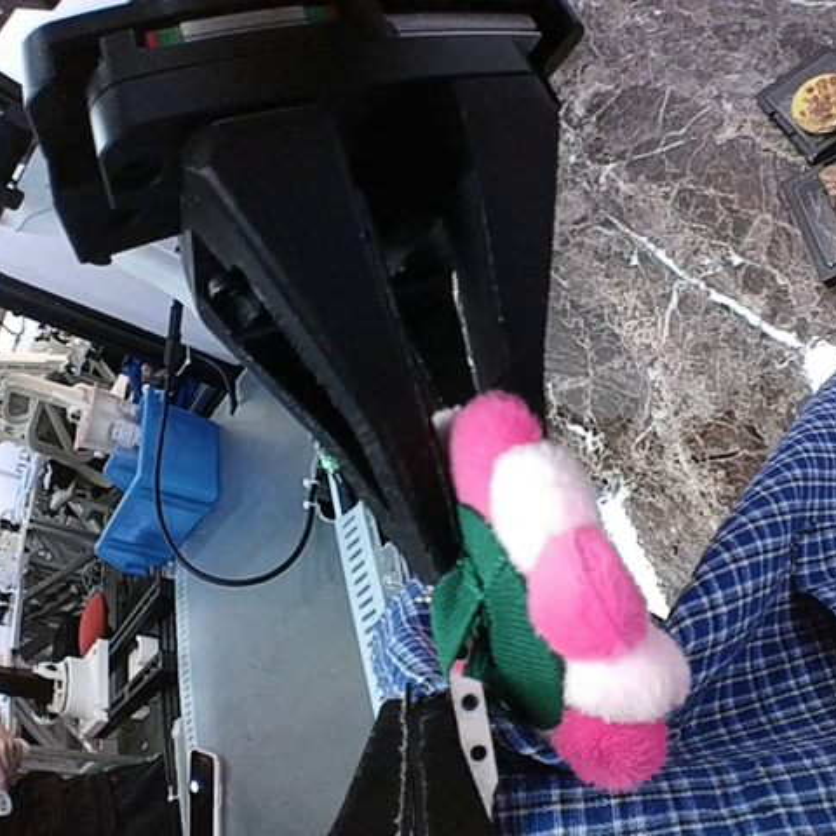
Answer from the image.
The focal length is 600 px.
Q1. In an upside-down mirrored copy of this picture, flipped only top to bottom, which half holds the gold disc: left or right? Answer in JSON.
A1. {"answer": "right"}

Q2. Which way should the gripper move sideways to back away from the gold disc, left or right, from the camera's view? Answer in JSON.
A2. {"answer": "left"}

